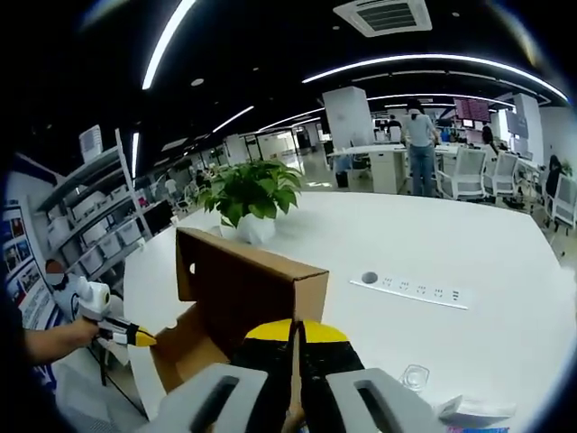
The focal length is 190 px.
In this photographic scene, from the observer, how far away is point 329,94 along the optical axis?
4372 millimetres

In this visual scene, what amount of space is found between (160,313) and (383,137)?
5443mm

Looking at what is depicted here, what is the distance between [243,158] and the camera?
549.4cm

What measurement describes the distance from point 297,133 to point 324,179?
2008 millimetres

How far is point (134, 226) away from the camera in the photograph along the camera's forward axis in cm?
161.2

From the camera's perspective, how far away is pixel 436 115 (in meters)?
3.725

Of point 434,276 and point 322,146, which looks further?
point 322,146

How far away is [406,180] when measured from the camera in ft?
9.671

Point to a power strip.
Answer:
(412, 292)

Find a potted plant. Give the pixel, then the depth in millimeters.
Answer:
(251, 193), 606 millimeters

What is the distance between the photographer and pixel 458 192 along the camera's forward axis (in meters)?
1.352

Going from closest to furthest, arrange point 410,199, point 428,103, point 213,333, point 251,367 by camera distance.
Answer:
point 251,367 < point 213,333 < point 410,199 < point 428,103

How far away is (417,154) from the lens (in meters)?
2.054

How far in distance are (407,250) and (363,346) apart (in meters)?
0.311

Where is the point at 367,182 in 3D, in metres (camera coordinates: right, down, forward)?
(1.501, -1.051, 3.815)

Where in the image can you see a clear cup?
(414, 377)

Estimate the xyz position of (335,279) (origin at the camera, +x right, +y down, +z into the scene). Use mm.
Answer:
(94, 117, 451)

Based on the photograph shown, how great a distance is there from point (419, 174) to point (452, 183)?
86.5 cm

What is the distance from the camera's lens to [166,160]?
4.674 m

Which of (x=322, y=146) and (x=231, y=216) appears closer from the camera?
(x=231, y=216)
